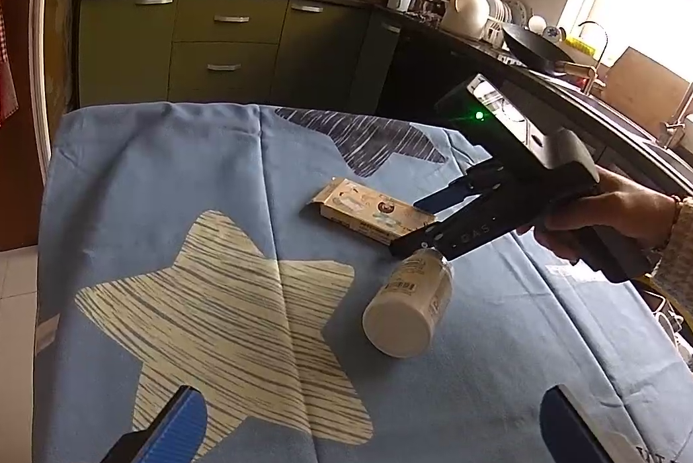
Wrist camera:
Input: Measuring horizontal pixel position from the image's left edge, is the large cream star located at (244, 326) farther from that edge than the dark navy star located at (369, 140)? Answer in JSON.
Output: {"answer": "no"}
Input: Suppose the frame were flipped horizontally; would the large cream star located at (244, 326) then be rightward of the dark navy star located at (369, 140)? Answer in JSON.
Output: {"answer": "yes"}
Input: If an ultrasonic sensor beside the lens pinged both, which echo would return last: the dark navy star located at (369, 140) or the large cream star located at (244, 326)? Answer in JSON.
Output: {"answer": "the dark navy star"}
